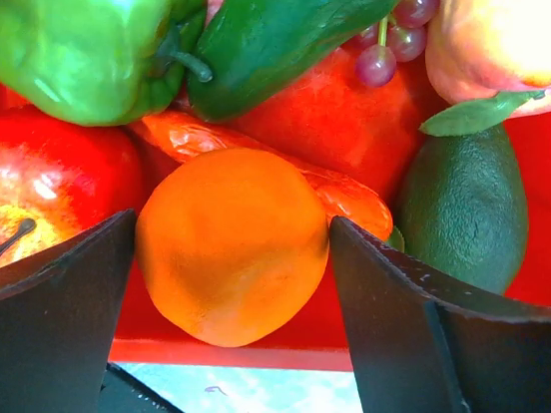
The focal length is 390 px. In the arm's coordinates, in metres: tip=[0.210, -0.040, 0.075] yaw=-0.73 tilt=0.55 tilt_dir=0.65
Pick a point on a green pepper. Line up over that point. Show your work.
Green pepper: pixel (82, 21)
Going straight down, the gripper lands at: (232, 222)
Error right in the image ≈ -0.046 m
Error up in the image ≈ 0.071 m
Image right, in the arm's axes = (cos(yaw), sin(yaw)) = (cos(-0.73), sin(-0.73)) = (0.745, -0.667)
Image up, in the arm's axes = (-sin(yaw), cos(yaw)) = (0.667, 0.745)
Move = error right · image right + error up · image up = -0.046 · (0.745, -0.667) + 0.071 · (0.667, 0.745) = (0.013, 0.084) m
New position = tip + move = (0.210, -0.040) + (0.013, 0.084) = (0.223, 0.044) m
Distance to move = √(0.013² + 0.084²) = 0.085 m
Already lined up (within 0.02 m)? 0.085 ≥ 0.02, so no
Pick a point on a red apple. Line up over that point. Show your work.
Red apple: pixel (31, 178)
Going straight down, the gripper lands at: (232, 222)
Error right in the image ≈ -0.072 m
Error up in the image ≈ 0.019 m
Image right, in the arm's axes = (cos(yaw), sin(yaw)) = (cos(-0.73), sin(-0.73)) = (0.745, -0.667)
Image up, in the arm's axes = (-sin(yaw), cos(yaw)) = (0.667, 0.745)
Move = error right · image right + error up · image up = -0.072 · (0.745, -0.667) + 0.019 · (0.667, 0.745) = (-0.041, 0.062) m
New position = tip + move = (0.210, -0.040) + (-0.041, 0.062) = (0.169, 0.022) m
Distance to move = √((-0.041)² + 0.062²) = 0.074 m
Already lined up (within 0.02 m)? 0.074 ≥ 0.02, so no
